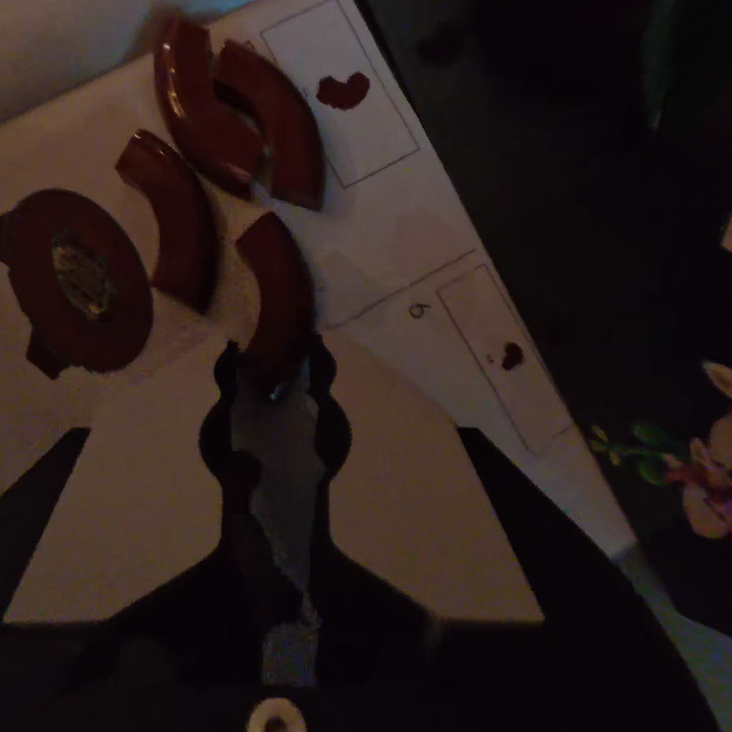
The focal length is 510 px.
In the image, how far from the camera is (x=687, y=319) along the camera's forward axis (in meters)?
0.107

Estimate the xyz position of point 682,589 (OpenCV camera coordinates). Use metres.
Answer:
(0.080, 0.060, 0.150)

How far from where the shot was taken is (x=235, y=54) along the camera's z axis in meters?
0.143

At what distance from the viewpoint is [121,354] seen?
0.449 ft

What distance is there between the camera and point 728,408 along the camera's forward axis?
108 millimetres

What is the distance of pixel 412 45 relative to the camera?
0.483 ft

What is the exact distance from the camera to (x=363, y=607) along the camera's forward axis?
0.225 ft

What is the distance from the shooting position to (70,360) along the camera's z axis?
5.26 inches

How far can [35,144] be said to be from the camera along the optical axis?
0.137 m

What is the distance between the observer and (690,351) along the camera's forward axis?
0.362 ft
